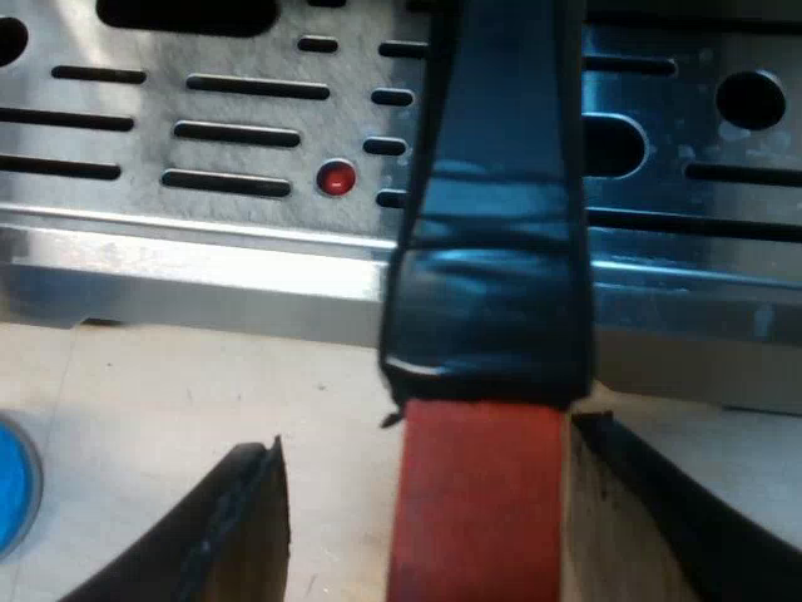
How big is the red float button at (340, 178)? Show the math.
True size ≈ 1.1 cm
Opposite edges: (316, 178), (356, 178)
Size in the image = 356 - 316 = 40 px
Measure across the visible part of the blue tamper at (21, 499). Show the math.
True size ≈ 3.6 cm
Opposite edges: (21, 429), (21, 541)
Size in the image = 541 - 429 = 112 px
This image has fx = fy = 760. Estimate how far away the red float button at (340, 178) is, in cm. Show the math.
Distance from the camera = focal length * true size / size in the image = 760 * 1.1 / 40 = 20.9 cm
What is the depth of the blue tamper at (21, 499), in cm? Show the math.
Distance from the camera = focal length * true size / size in the image = 760 * 3.6 / 112 = 24.4 cm
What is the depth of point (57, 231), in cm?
21.6
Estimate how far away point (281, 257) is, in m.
0.210
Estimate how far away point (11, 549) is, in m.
0.243
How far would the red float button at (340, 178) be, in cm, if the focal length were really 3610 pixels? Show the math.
Distance from the camera = focal length * true size / size in the image = 3610 * 1.1 / 40 = 99.3 cm
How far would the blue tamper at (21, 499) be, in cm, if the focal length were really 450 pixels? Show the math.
Distance from the camera = focal length * true size / size in the image = 450 * 3.6 / 112 = 14.5 cm
